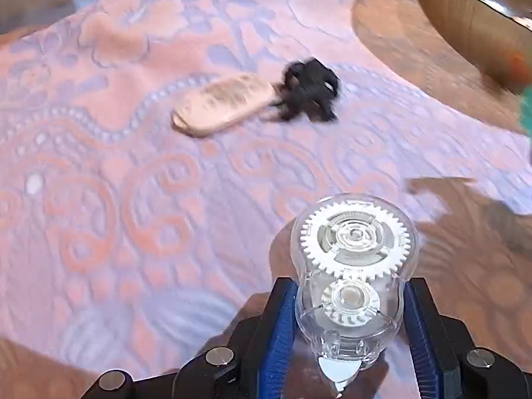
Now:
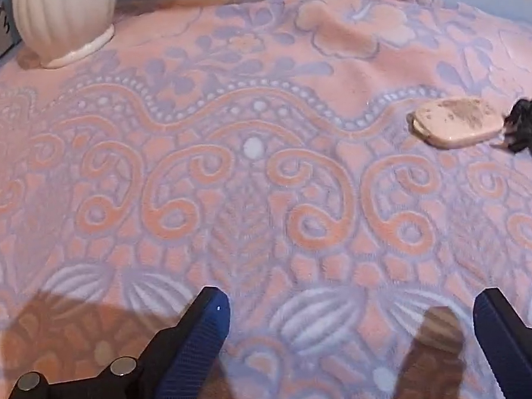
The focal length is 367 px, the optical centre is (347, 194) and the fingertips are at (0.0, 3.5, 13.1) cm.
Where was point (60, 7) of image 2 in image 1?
out of view
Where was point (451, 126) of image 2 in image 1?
[211, 112]
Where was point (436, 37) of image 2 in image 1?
[211, 20]
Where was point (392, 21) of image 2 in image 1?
[168, 15]
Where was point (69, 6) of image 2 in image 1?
out of view
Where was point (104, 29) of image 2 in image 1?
out of view
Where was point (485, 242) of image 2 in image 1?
[248, 227]
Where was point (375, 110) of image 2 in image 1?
[141, 114]
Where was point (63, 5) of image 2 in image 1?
out of view
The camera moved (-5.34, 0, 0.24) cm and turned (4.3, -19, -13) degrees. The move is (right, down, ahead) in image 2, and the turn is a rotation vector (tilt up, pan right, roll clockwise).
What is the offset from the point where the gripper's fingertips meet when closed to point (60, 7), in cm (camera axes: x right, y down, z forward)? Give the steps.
Match in image 1: out of view, so can't triangulate
Estimated depth ≈ 17.1 cm
Right of the camera ≈ -20.0 cm
Down from the camera ≈ -13.0 cm
From the fingertips = (right, down, depth) - fingertips = (-20.0, -13.0, 17.1) - (0.0, 3.5, 13.1) = (-20.0, -16.5, 4.0) cm
Between the fingers? no
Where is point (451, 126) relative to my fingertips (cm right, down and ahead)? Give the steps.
Match in image 1: (211, 112)
Lens distortion: too large to triangulate
Estimated depth ≈ 18.4 cm
Right of the camera ≈ 5.4 cm
Down from the camera ≈ -3.5 cm
From the fingertips = (right, down, depth) - fingertips = (5.4, -3.5, 18.4) - (0.0, 3.5, 13.1) = (5.4, -7.0, 5.3) cm
Between the fingers? no
